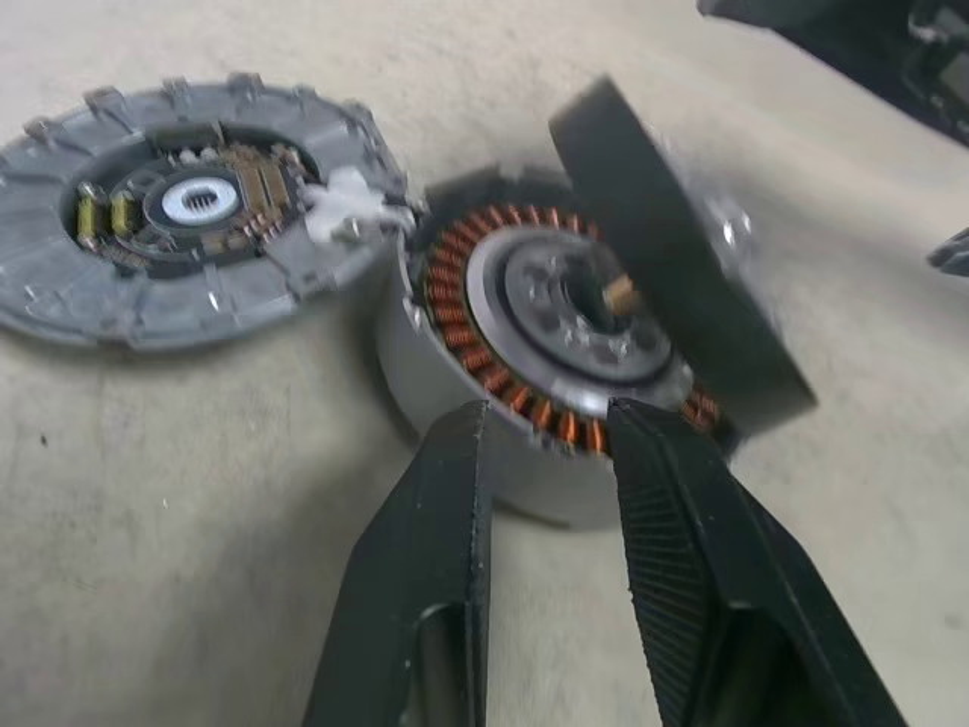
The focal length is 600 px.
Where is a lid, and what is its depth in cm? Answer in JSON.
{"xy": [704, 306], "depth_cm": 10.2}
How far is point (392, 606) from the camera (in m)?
0.06
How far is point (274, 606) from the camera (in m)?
0.09
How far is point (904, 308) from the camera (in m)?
0.23
